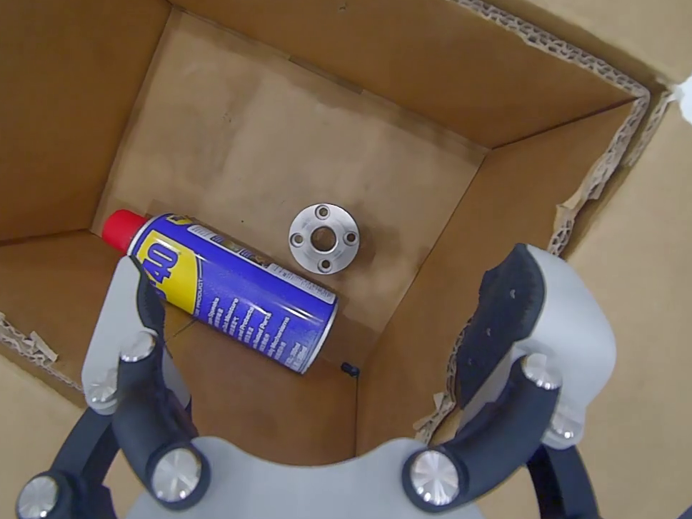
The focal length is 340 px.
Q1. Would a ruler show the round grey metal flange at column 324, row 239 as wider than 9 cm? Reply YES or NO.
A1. NO

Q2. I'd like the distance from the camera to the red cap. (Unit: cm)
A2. 26.3

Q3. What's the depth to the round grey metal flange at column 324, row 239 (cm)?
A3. 26.8

